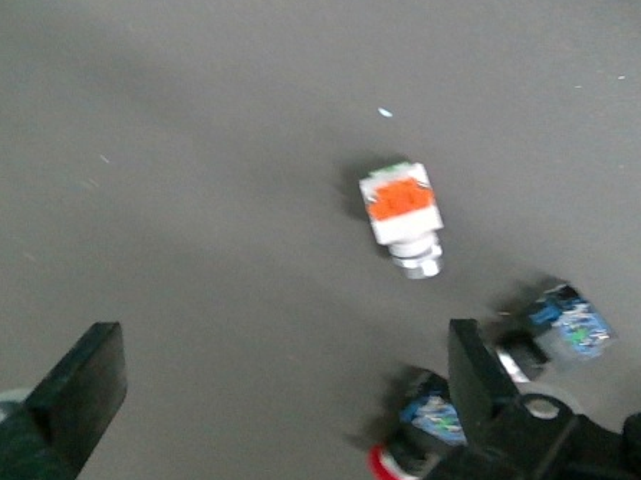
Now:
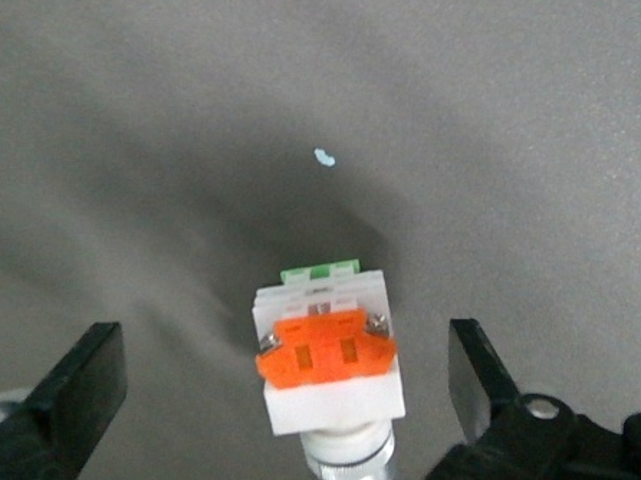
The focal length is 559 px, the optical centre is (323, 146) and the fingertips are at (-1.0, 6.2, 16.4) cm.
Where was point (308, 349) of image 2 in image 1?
[390, 200]
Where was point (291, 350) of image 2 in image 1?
[383, 200]
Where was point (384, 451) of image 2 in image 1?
[433, 251]
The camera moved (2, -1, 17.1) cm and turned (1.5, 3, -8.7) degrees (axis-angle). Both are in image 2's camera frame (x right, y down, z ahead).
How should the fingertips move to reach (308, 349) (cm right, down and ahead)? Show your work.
Match in image 1: (390, 200)
Lens distortion: small
Without the rotation = (390, 200) rotated by (-1.5, -3, 8.7) degrees = (351, 222)
Shift in y = 222 - 349 = -127 px
Pixels from centre = 222 - 146 = 76 px
Depth = (focal length * move down - pixels from centre * move ahead) / shift = (559 * (-1) - 76 * 17.1) / (-127) = (-559 - 1299.6) / (-127) = -1858.6 / (-127) = 14.6 cm
Right of the camera = (x - centre x) * depth / focal length = (308 - 323) * 14.6 / 559 = -0.4 cm
Down from the camera = (y - centre y) * depth / focal length = (349 - 146) * 14.6 / 559 = 5.3 cm
From the fingertips = (right, down, depth) - fingertips = (-0.4, 5.3, 14.6) - (-1.0, 6.2, 16.4) = (0.6, -0.9, -1.8) cm
Is that point where the fingertips would close? maybe
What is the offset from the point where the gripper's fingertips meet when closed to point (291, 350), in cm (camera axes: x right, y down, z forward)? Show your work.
Match in image 1: (383, 200)
Lens distortion: small
Without the rotation = (383, 200) rotated by (-1.5, -3, 8.7) degrees = (344, 221)
Shift in y = 221 - 350 = -129 px
Pixels from centre = 221 - 146 = 75 px
Depth = (focal length * move down - pixels from centre * move ahead) / shift = (559 * (-1) - 75 * 17.1) / (-129) = (-559 - 1282.5) / (-129) = -1841.5 / (-129) = 14.3 cm
Right of the camera = (x - centre x) * depth / focal length = (291 - 323) * 14.3 / 559 = -0.8 cm
Down from the camera = (y - centre y) * depth / focal length = (350 - 146) * 14.3 / 559 = 5.2 cm
From the fingertips = (right, down, depth) - fingertips = (-0.8, 5.2, 14.3) - (-1.0, 6.2, 16.4) = (0.2, -1.0, -2.1) cm
Is that point where the fingertips would close? maybe
